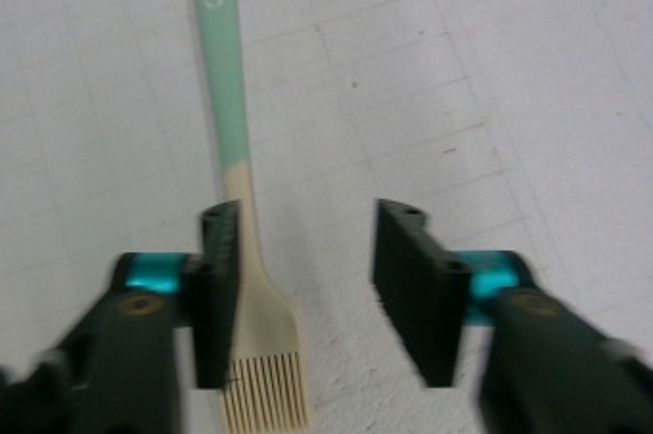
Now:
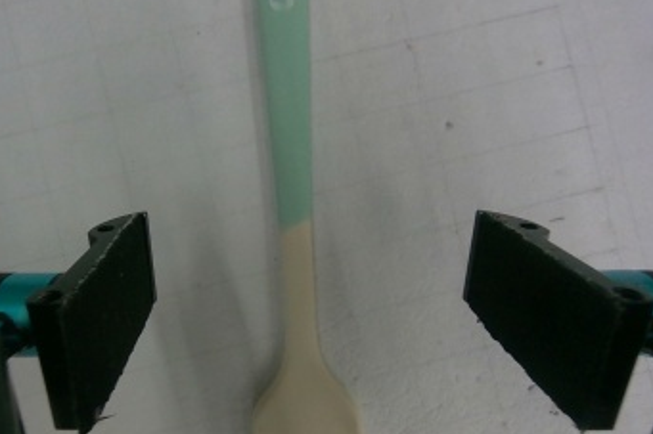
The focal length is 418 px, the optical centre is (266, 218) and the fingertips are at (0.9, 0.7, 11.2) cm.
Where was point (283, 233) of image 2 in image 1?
[228, 177]
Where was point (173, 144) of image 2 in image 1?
[139, 116]
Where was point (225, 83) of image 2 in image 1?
[176, 67]
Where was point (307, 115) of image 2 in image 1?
[241, 86]
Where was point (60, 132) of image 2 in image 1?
[52, 114]
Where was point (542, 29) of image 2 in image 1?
[421, 8]
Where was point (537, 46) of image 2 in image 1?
[418, 20]
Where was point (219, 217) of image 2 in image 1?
[176, 168]
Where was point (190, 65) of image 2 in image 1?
[149, 57]
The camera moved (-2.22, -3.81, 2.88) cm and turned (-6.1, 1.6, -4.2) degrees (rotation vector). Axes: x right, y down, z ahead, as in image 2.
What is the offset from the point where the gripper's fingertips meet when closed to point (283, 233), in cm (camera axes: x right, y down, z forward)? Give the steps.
Same point in image 1: (228, 177)
Lens distortion: small
Without the rotation = (228, 177) rotated by (6.1, -1.6, 4.2) degrees = (220, 128)
Disparity in y = 128 - 233 = -105 px
Pixels from centre = 128 - 218 = -90 px
Depth = (focal length * move down - pixels from centre * move ahead) / disparity = (418 * (-3.81) - (-90) * 2.88) / (-105) = (-1592.58 - (-259.2)) / (-105) = -1333.38 / (-105) = 12.7 cm
Right of the camera = (x - centre x) * depth / focal length = (283 - 266) * 12.7 / 418 = 0.5 cm
Down from the camera = (y - centre y) * depth / focal length = (233 - 218) * 12.7 / 418 = 0.5 cm
Offset = (right, down, depth) - fingertips = (0.5, 0.5, 12.7) - (0.9, 0.7, 11.2) = (-0.4, -0.2, 1.5) cm
Would the fingertips close on that exact spot? maybe
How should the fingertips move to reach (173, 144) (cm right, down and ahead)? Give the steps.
Same point in image 1: (139, 116)
Lens distortion: small
Without the rotation = (139, 116) rotated by (6.1, -1.6, 4.2) degrees = (131, 56)
Disparity in y = 56 - 144 = -88 px
Pixels from centre = 56 - 218 = -162 px
Depth = (focal length * move down - pixels from centre * move ahead) / disparity = (418 * (-3.81) - (-162) * 2.88) / (-88) = (-1592.58 - (-466.56)) / (-88) = -1126.02 / (-88) = 12.8 cm
Right of the camera = (x - centre x) * depth / focal length = (173 - 266) * 12.8 / 418 = -2.8 cm
Down from the camera = (y - centre y) * depth / focal length = (144 - 218) * 12.8 / 418 = -2.3 cm
Offset = (right, down, depth) - fingertips = (-2.8, -2.3, 12.8) - (0.9, 0.7, 11.2) = (-3.7, -3.0, 1.6) cm
Would the fingertips close on that exact spot? no
